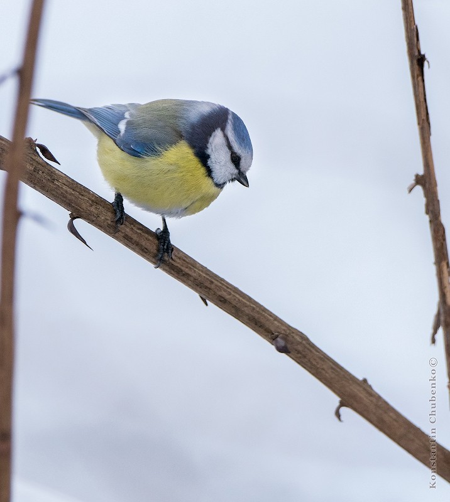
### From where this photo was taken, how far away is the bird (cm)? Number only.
41.4

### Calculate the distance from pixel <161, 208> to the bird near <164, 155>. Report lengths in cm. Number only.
2.4

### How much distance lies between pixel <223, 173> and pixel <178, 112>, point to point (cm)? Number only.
4.0

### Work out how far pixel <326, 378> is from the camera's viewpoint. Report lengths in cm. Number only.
34.5

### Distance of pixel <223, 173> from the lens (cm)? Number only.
42.5

